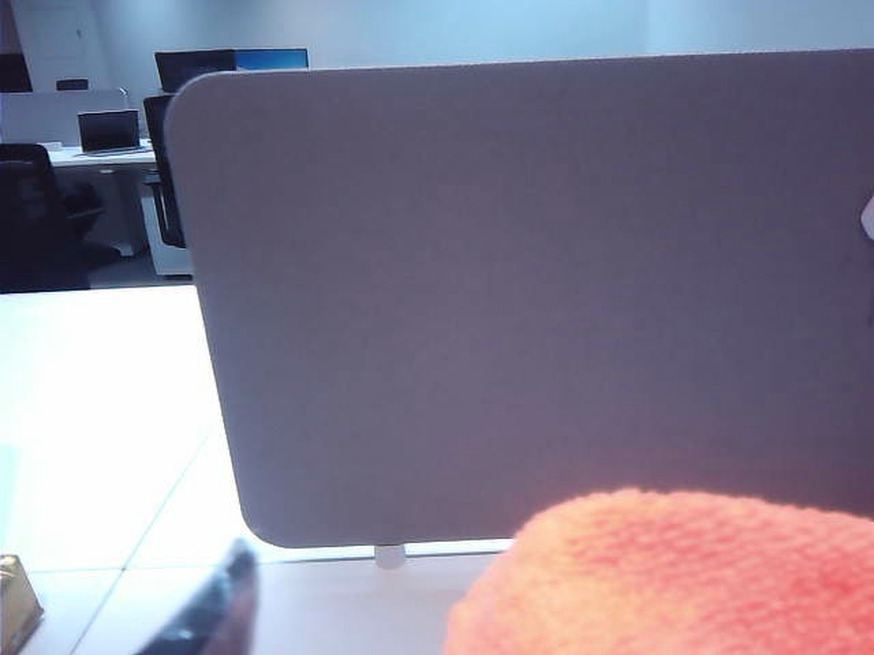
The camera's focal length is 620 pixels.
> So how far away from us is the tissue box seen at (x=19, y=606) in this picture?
15.7 inches
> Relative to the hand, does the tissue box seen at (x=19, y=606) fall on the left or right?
Left
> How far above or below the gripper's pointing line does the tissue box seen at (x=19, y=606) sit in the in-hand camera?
10.7 inches down
